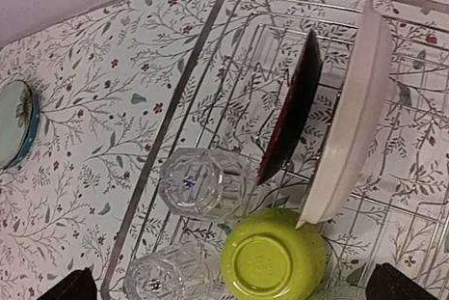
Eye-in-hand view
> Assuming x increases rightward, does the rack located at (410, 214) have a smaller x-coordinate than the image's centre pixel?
no
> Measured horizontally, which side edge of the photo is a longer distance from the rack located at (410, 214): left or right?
left
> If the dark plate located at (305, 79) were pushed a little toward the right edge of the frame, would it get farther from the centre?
yes
